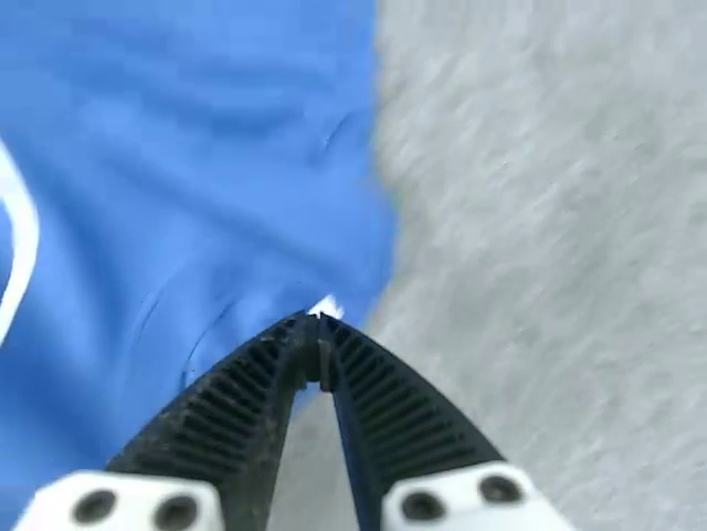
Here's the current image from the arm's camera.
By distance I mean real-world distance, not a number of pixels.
**The spot at <410, 236> from the spot at <379, 426>, distance?**
roughly 4.7 inches

**The spot at <690, 357> from the spot at <93, 239>, distance?**
roughly 11.1 inches

**The spot at <200, 478> from the spot at <496, 121>, distance?**
roughly 6.5 inches

**Tell me how far into the scene the spot at <410, 236> sits, measured from the camera.**
roughly 8.1 inches

**Which lies at a shorter distance from the camera: the spot at <379, 426> or the spot at <93, 239>?**
the spot at <379, 426>

